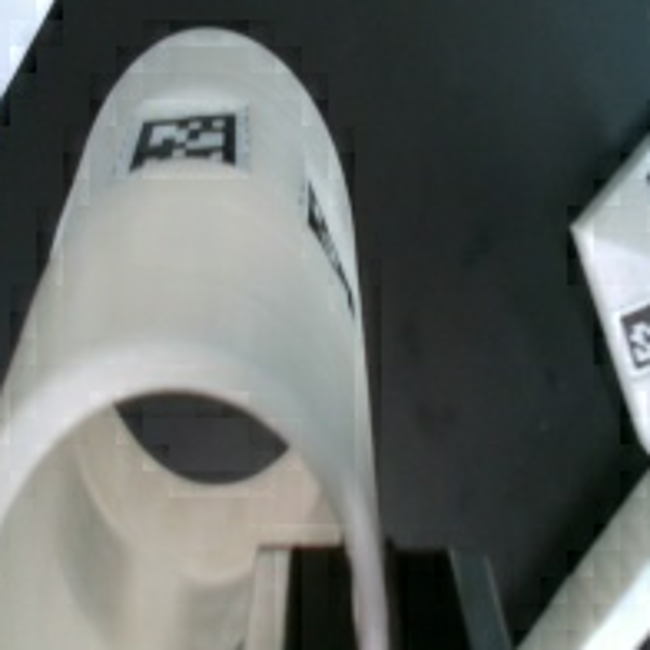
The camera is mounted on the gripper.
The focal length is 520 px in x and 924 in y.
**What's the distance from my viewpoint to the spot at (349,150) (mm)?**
256 mm.

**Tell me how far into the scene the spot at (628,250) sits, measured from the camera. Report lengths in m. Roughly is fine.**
0.25 m.

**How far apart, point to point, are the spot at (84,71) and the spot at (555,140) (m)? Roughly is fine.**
0.23 m.

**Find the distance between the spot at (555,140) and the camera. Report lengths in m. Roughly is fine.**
0.26 m.

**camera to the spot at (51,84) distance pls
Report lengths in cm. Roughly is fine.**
25 cm.

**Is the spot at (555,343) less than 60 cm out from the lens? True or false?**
True.

